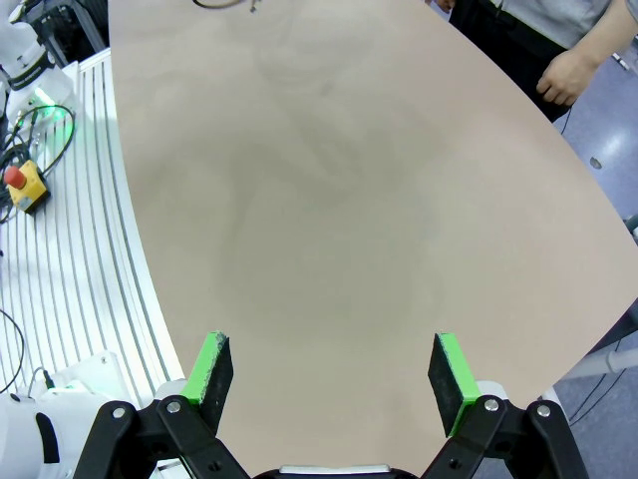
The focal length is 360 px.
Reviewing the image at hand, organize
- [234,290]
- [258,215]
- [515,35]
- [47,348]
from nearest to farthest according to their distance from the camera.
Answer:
[234,290], [258,215], [47,348], [515,35]

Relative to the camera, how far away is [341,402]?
1.079 feet

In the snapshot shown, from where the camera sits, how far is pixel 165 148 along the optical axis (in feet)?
1.46

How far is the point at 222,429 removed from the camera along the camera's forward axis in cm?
31.8

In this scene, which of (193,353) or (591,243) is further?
(591,243)

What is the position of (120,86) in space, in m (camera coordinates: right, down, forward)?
(-0.338, -0.276, 0.503)

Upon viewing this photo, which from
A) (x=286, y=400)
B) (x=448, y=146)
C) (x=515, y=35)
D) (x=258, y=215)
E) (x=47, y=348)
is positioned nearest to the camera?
(x=286, y=400)

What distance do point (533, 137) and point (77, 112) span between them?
951 mm

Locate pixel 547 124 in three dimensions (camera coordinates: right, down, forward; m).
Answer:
(0.352, -0.193, 0.455)

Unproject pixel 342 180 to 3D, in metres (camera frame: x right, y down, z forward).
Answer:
(0.027, -0.081, 0.418)

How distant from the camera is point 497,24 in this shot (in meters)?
0.61

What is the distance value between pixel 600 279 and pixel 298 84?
1.620ft

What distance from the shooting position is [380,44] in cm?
51.6

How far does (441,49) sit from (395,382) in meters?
0.51

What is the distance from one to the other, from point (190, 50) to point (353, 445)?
0.62 meters

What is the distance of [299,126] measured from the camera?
17.74 inches

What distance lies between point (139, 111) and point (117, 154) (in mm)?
207

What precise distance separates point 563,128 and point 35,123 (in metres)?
2.26

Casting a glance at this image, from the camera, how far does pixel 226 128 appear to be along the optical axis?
0.45 m

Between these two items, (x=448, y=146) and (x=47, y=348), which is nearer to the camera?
(x=448, y=146)

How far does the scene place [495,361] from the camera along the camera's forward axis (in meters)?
0.34

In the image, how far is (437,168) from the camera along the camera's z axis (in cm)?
42.4

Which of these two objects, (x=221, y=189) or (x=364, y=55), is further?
(x=364, y=55)
